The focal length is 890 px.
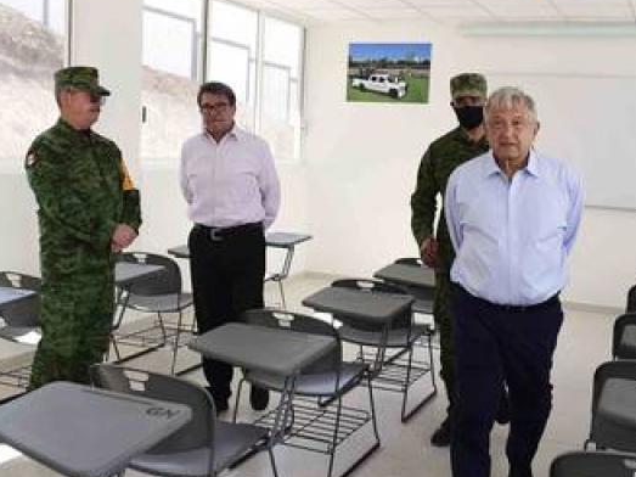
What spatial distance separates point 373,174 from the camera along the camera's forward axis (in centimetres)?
933

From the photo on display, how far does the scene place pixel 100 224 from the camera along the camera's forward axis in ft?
12.1

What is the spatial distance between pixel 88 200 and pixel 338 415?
142cm

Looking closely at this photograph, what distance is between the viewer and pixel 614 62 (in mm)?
8353

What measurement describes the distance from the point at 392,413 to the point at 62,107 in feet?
7.95

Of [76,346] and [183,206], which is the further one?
[183,206]

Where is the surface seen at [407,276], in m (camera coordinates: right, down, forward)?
(0.55, 0.24, 5.47)

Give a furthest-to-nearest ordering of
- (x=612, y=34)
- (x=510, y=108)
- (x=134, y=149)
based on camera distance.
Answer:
(x=612, y=34)
(x=134, y=149)
(x=510, y=108)

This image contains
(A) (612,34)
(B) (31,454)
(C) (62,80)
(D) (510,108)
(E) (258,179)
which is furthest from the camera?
(A) (612,34)

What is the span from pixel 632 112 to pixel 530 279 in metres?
5.90

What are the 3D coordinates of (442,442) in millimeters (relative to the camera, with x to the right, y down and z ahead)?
(608, 1002, 4385)

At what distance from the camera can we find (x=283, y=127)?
9423mm

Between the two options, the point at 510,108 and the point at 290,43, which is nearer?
the point at 510,108

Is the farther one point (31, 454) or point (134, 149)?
point (134, 149)

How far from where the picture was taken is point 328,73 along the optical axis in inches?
372

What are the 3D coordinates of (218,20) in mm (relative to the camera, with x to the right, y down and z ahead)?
(-896, -1960, 7928)

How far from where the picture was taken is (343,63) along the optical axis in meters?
9.38

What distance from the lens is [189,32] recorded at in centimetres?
746

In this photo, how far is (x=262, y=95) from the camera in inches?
349

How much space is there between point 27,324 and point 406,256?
528 cm

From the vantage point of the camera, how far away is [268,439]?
3.12m

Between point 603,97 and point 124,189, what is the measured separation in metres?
5.82

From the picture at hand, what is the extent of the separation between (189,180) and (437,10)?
4.25 meters
